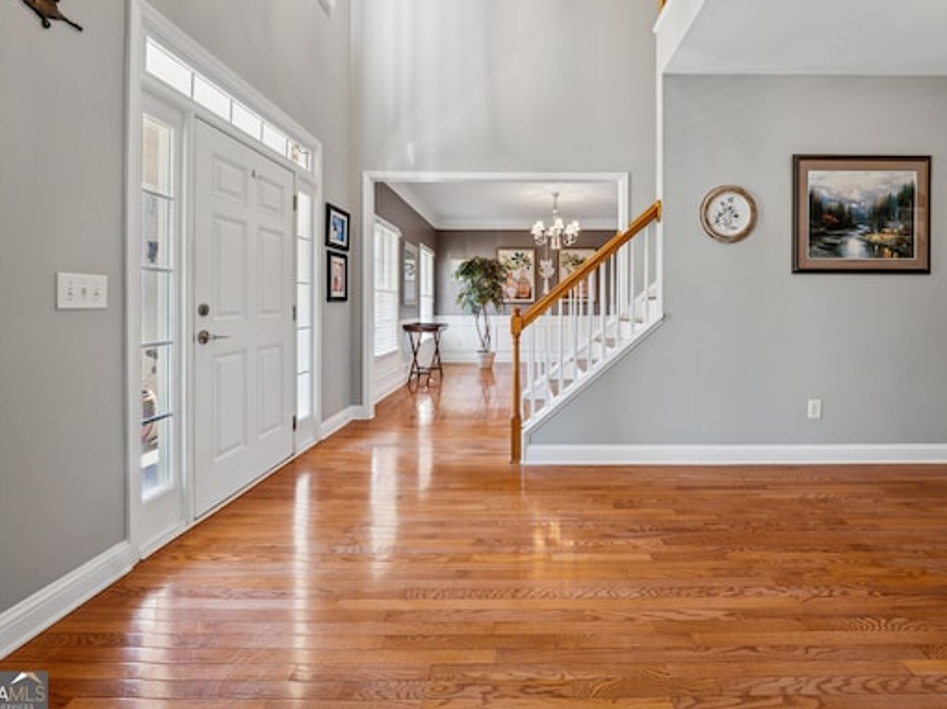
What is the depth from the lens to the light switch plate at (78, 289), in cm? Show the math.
Edge pixels: (55, 290), (108, 290)
Real span across the view ≈ 18.4 cm
Span in pixels = 108 - 55 = 53 px
Focal length ≈ 550 px
Distance from the camera = focal length · real span / span in pixels = 550 · 18.4 / 53 = 190.9 cm
